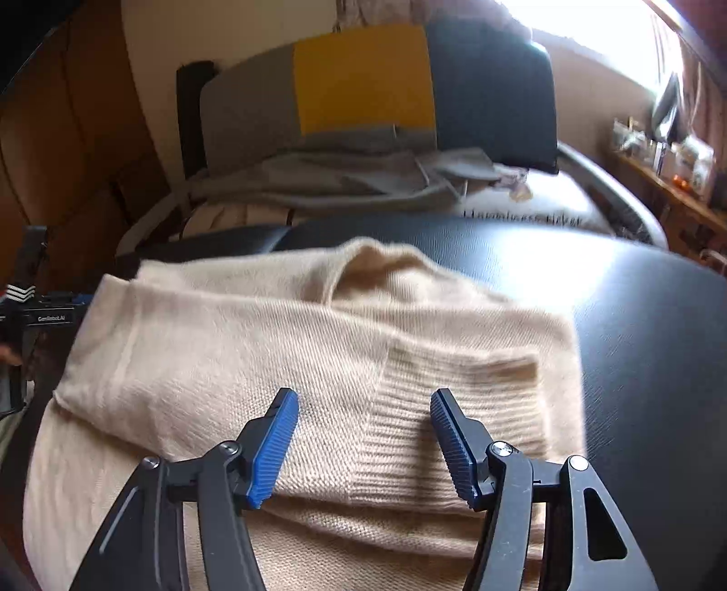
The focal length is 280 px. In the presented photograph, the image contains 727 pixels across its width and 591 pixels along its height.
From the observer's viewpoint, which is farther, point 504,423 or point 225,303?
point 225,303

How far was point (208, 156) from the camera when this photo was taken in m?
0.732

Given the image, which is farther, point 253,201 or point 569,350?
point 253,201

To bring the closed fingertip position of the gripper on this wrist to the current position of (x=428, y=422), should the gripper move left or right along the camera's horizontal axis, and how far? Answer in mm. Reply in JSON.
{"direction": "right", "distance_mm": 27}

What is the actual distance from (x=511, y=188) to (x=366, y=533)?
0.610 metres

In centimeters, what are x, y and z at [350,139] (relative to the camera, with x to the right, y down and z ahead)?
(-2.7, -41.0, 57.6)

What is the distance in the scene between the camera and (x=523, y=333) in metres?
0.136

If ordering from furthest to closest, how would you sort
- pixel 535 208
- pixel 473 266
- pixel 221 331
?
pixel 535 208 → pixel 473 266 → pixel 221 331

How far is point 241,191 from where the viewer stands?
0.584 m

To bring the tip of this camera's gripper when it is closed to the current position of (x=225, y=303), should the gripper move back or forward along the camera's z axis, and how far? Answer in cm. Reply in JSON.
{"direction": "forward", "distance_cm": 3.3}

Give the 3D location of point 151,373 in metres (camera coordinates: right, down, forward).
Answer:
(-0.126, 0.037, 0.130)

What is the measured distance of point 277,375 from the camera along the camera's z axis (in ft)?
0.417

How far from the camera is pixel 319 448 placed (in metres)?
0.103

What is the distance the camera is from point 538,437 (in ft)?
0.305

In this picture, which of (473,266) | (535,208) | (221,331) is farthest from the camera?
(535,208)

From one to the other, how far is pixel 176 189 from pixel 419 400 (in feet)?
3.097

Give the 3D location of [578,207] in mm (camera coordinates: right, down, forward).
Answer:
(464, -223, 433)

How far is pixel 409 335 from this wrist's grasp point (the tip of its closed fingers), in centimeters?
3.5

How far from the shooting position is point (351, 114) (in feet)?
2.018

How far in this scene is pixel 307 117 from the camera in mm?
636

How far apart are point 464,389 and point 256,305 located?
12.3cm

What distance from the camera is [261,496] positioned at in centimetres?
6.3

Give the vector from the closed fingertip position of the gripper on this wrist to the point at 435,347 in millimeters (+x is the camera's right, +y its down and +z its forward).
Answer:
(35, -19, 2)

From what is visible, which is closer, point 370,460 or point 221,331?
point 370,460

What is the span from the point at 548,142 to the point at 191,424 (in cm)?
91.1

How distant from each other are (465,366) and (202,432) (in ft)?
0.419

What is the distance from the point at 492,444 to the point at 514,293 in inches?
5.45
